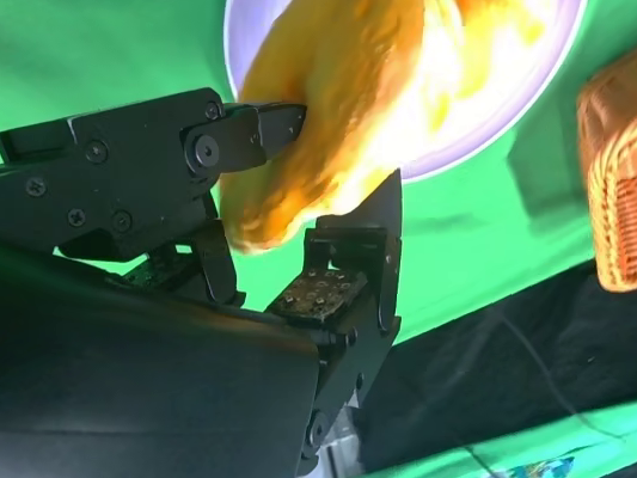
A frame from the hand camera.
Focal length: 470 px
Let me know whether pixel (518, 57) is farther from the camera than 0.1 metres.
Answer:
Yep.
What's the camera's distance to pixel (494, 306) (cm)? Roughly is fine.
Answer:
83 centimetres.
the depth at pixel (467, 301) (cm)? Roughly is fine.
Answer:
48 centimetres.
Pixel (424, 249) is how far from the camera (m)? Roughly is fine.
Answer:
0.41 metres.
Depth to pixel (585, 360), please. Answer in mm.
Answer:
737 millimetres.
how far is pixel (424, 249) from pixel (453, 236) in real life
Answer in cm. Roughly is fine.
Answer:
3 centimetres.
